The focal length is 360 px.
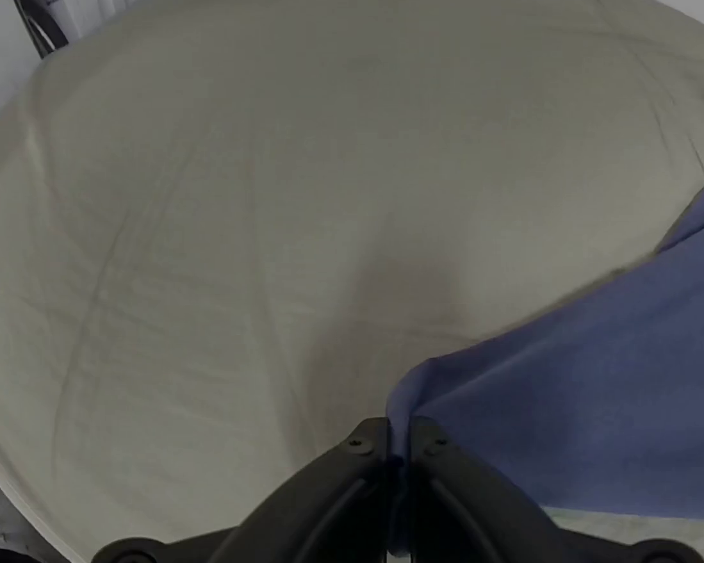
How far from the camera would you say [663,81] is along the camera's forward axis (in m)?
0.246

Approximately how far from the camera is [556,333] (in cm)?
13.5

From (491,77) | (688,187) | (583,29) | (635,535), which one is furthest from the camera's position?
(583,29)

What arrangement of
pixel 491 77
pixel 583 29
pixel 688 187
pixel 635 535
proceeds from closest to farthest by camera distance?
pixel 635 535 → pixel 688 187 → pixel 491 77 → pixel 583 29

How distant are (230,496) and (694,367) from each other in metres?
0.219

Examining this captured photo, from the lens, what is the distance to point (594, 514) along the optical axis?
103mm

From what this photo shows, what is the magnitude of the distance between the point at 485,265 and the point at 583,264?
2.14 inches

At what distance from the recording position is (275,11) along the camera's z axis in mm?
346

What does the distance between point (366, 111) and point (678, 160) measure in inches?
9.60

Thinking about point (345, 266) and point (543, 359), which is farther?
point (345, 266)

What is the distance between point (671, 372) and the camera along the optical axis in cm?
12.1

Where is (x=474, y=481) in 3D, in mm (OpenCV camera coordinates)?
(25, 44, 69)

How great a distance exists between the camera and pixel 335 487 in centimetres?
7.2

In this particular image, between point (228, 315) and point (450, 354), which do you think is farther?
point (228, 315)

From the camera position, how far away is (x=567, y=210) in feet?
0.581

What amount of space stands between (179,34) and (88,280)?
343 millimetres

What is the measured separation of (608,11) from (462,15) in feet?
0.964

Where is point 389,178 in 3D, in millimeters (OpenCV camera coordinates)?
(20, -58, 198)

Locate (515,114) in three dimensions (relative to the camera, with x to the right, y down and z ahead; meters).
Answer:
(0.113, -0.118, 0.219)

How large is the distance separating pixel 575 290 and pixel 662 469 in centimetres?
9.6

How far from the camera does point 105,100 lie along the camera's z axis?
0.952 feet

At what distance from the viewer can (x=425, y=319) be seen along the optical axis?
0.516 feet

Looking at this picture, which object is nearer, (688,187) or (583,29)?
(688,187)
